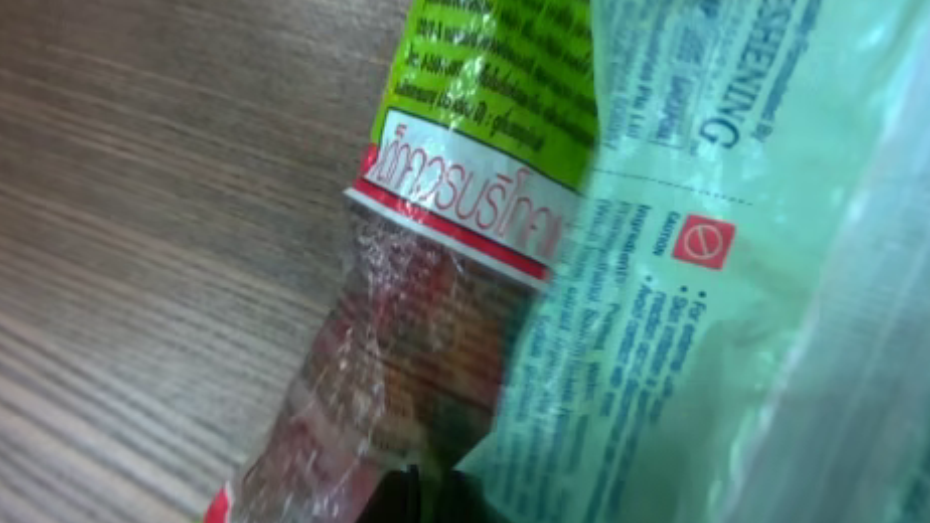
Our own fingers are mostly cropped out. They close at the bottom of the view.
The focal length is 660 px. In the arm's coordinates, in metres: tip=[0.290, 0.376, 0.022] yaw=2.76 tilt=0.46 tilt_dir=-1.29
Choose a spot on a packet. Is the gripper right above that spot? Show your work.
Packet: at (484, 135)
Where the gripper would land: (474, 432)
Offset right in the picture ≈ 0.007 m
Offset up in the picture ≈ 0.052 m
Picture right, in the arm's axes = (cos(yaw), sin(yaw)) = (cos(2.76), sin(2.76)) = (-0.928, 0.372)
Picture up, in the arm's axes = (-sin(yaw), cos(yaw)) = (-0.372, -0.928)
Move = offset right × picture right + offset up × picture up = 0.007 × (-0.928, 0.372) + 0.052 × (-0.372, -0.928) = (-0.026, -0.046) m
New position = tip + move = (0.290, 0.376) + (-0.026, -0.046) = (0.264, 0.330) m
Length of the move = √((-0.026)² + (-0.046)²) = 0.053 m
Lined up (within 0.02 m)? 0.053 ≥ 0.02, so no
